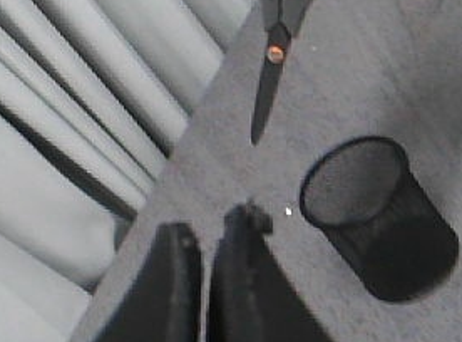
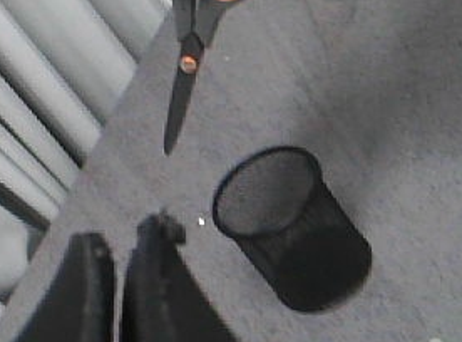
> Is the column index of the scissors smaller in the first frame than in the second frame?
no
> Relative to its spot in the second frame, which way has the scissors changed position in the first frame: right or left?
right
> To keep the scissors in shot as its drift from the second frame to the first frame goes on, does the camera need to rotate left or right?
right
